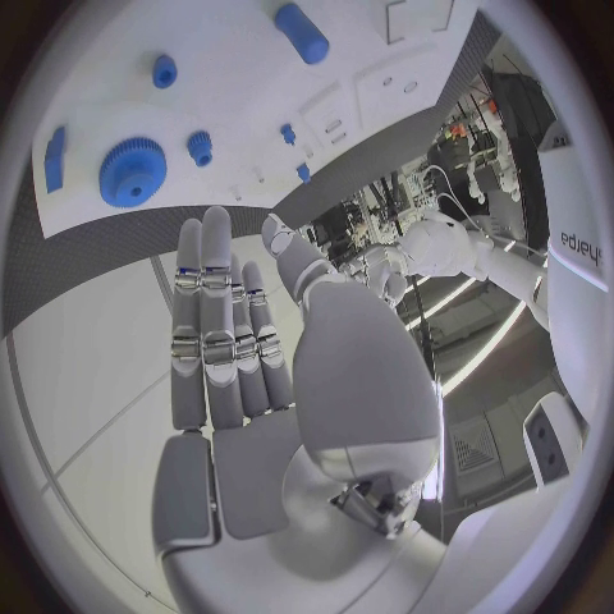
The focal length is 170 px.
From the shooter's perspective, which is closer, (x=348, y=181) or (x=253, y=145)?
(x=253, y=145)

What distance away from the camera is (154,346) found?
85.7 cm

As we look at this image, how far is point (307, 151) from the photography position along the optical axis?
8.74 inches

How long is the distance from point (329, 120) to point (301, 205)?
341 mm

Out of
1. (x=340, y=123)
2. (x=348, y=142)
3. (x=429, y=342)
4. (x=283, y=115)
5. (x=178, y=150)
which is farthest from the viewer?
(x=429, y=342)

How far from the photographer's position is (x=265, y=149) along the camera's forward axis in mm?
185

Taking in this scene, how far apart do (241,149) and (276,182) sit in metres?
0.134

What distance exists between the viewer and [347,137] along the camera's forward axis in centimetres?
22.6

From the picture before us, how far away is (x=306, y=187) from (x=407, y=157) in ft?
1.247

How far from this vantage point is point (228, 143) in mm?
144

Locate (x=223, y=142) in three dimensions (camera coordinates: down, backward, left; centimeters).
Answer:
(-13.8, -13.8, 8.2)

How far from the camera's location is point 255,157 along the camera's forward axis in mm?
191

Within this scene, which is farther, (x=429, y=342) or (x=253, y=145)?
(x=429, y=342)

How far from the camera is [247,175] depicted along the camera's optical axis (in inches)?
8.69

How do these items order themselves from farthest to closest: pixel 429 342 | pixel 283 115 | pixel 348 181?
pixel 429 342
pixel 348 181
pixel 283 115

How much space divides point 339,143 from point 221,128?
0.660 feet

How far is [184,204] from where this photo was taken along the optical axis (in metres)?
0.191

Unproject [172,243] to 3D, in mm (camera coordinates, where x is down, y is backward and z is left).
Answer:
(-98, -266, 246)

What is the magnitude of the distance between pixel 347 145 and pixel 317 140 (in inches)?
3.15

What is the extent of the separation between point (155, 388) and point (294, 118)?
1.302m

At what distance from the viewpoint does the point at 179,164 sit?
4.97 inches

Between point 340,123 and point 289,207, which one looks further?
point 289,207

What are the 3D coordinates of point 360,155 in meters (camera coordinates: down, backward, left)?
(-0.283, -0.328, -0.135)
